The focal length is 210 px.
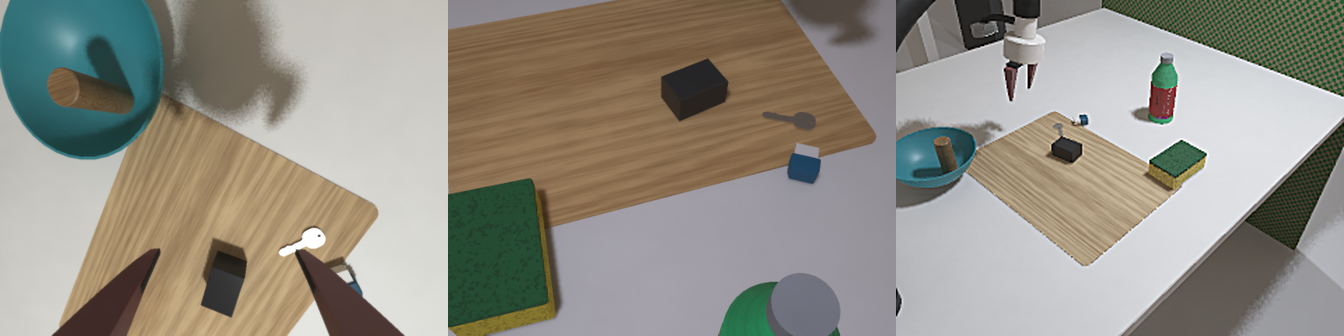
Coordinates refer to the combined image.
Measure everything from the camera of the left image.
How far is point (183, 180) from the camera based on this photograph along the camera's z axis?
0.825 ft

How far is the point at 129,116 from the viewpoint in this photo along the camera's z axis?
0.804 feet

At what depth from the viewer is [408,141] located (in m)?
0.203

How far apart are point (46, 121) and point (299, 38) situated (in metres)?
0.278

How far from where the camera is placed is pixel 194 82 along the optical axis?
0.232 m

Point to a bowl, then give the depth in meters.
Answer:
(86, 48), 0.241 meters

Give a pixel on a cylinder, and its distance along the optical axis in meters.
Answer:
[87,91], 0.178 meters

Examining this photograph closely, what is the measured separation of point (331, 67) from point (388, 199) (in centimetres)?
14.6

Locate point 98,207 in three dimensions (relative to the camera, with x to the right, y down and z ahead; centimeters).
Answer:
(-17.0, 5.3, 28.3)

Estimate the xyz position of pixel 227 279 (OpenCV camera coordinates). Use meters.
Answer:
(0.003, 0.121, 0.226)

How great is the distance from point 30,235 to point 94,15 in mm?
318

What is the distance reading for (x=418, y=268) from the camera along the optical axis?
0.723ft

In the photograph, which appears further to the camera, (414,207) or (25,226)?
(25,226)

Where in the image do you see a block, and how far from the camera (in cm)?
(224, 283), 22.8 cm

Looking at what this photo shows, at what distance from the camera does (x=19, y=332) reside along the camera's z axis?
35.4 cm

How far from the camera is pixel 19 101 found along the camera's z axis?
0.217m

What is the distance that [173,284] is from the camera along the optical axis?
0.913ft

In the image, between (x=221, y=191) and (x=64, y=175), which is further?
(x=64, y=175)

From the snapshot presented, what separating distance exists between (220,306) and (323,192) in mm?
169

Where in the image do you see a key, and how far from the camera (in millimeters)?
[306,241], 232 millimeters

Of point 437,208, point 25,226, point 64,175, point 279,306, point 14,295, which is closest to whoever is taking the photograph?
point 437,208
